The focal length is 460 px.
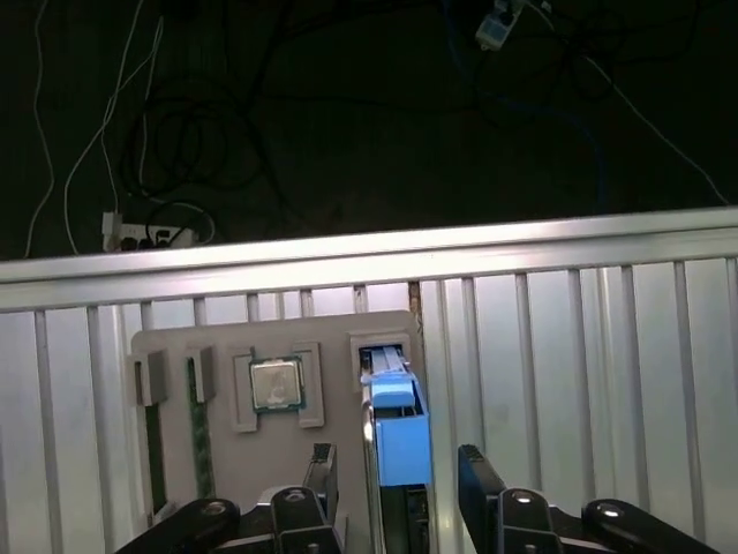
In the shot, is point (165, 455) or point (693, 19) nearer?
point (165, 455)

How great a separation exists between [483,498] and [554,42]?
1.327 meters

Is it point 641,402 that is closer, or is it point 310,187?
point 641,402

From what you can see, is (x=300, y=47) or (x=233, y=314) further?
(x=300, y=47)

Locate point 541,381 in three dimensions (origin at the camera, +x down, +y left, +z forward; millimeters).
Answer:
(73, -128, 337)

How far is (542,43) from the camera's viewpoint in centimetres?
116.6

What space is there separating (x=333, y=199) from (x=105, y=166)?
1.985ft

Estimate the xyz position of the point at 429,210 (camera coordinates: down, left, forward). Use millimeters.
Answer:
(-185, -155, 1170)

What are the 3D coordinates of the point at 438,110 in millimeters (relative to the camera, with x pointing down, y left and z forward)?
(-443, -179, 1167)

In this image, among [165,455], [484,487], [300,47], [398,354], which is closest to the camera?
[484,487]

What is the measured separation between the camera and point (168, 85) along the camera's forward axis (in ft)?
3.853

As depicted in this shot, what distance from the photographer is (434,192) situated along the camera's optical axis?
3.837ft

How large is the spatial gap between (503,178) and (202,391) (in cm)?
103.9

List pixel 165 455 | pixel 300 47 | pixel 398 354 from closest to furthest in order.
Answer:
pixel 398 354 < pixel 165 455 < pixel 300 47

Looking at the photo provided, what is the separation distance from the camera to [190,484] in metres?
0.326

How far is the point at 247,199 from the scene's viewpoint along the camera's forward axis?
3.835 ft

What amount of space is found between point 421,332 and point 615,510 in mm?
242

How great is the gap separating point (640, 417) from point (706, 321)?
87 millimetres

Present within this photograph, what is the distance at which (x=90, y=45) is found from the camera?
3.886 ft

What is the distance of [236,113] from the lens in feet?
3.833

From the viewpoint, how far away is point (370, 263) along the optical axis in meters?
0.337

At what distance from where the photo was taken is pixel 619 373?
33.8 centimetres

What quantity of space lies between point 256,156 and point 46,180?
1.844ft
